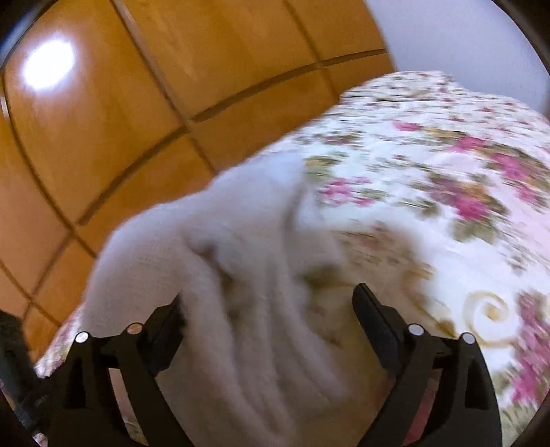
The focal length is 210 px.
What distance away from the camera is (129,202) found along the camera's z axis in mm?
379

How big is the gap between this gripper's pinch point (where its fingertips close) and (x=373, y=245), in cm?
7.2

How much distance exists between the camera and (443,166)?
0.152 m

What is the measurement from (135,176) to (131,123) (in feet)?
0.387

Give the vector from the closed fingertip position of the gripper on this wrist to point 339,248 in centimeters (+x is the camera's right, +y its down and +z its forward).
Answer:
(4.5, -2.2, 1.6)

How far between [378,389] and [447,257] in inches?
3.37

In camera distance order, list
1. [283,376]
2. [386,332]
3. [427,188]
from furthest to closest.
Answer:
[427,188]
[283,376]
[386,332]

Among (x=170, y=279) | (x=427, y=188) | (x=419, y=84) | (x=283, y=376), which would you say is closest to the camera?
(x=283, y=376)

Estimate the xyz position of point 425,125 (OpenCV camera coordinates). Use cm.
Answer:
(22.6, -15.6, 22.6)

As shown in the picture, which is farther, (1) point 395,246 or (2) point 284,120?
(2) point 284,120

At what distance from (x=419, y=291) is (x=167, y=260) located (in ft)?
0.517

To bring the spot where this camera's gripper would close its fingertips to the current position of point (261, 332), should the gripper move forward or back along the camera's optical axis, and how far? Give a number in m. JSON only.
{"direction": "back", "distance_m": 0.021}

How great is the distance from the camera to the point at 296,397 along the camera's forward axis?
79 mm

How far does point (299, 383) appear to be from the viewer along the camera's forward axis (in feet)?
0.278

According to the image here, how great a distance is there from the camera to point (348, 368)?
0.082 meters

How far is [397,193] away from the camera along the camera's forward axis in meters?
0.161

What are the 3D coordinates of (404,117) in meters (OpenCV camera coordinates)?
(0.221, -0.192, 0.272)

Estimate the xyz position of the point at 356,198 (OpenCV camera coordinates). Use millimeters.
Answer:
(76, -29, 184)

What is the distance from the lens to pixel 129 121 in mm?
311

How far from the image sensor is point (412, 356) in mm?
50

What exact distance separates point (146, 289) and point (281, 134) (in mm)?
458

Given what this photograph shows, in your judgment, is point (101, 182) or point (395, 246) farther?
point (101, 182)

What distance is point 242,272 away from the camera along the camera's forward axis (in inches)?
5.22

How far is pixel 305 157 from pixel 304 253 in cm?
19.3

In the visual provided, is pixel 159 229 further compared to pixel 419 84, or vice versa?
pixel 419 84

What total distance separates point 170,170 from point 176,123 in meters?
0.100

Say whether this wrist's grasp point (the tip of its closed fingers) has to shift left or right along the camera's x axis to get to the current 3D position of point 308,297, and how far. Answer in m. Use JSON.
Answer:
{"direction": "right", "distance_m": 0.019}
